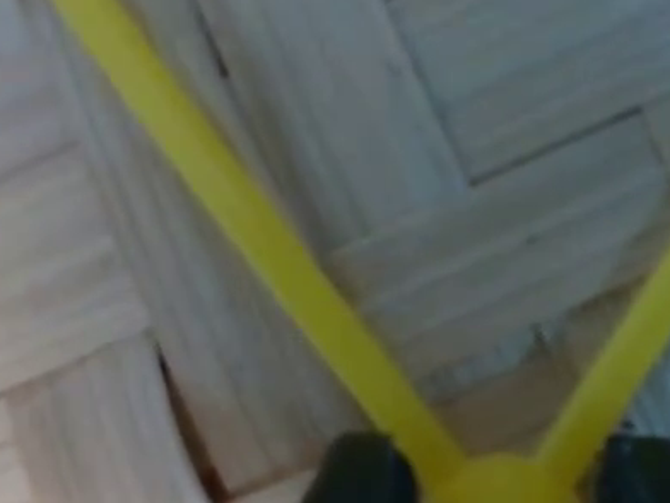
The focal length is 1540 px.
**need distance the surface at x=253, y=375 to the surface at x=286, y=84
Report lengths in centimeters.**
I get 2.4 cm.

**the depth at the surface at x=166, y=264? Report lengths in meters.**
It's 0.128 m away.

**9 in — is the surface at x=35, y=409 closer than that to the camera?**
Yes

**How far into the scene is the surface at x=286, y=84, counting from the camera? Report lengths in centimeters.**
About 12.7 cm.

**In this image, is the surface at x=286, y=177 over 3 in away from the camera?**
Yes

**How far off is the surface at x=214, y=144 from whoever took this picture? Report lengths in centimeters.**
12.7 cm.

